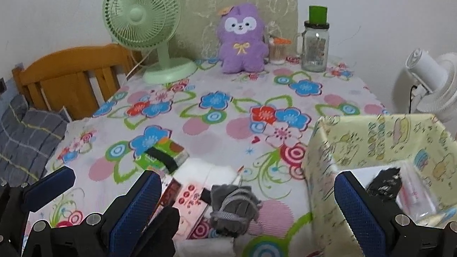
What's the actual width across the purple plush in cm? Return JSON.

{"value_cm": 12.6}

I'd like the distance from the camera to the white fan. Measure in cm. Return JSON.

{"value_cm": 54.9}

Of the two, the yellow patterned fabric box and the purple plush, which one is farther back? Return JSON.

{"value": "purple plush"}

